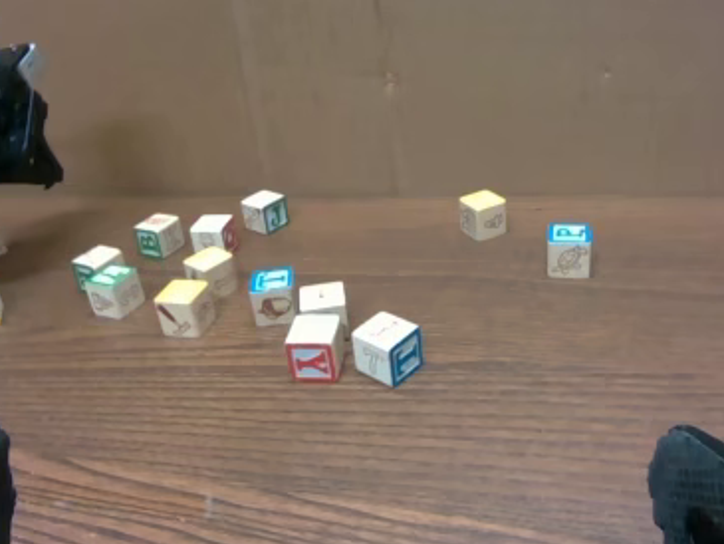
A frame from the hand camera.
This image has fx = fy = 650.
- From this camera angle, which side of the Y-printed cube @ (387, 334) should you search to find the green-faced cube @ (264, 209): right or left?
- Left.
- Suppose the wrist-camera picture is spun 180 degrees. Of the green-faced cube @ (264, 209) or the Y-printed cube @ (387, 334), which ends up closer to the image's bottom?
- The green-faced cube.
- If the photo were cut vertically halfway between the Y-printed cube @ (387, 334) and the green-faced cube @ (264, 209), would the Y-printed cube @ (387, 334) be on the left or right piece?
- Right.
- Suppose the gripper picks items starting from the bottom of the frame and working up. Which of the green-faced cube @ (264, 209) or the Y-printed cube @ (387, 334) does it pick second?
- The green-faced cube.
